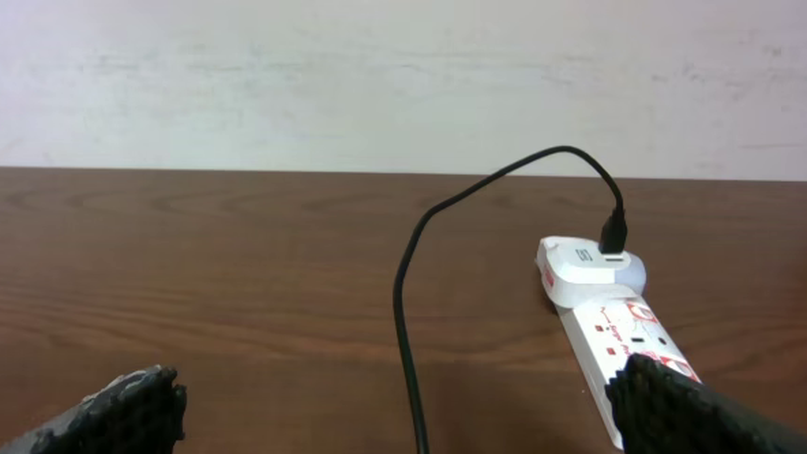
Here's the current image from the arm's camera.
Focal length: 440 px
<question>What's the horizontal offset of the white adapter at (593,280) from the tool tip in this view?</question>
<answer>15.5 cm right</answer>
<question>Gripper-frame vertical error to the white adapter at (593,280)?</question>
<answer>9.1 cm down</answer>
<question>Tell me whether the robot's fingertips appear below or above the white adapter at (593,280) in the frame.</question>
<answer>below</answer>
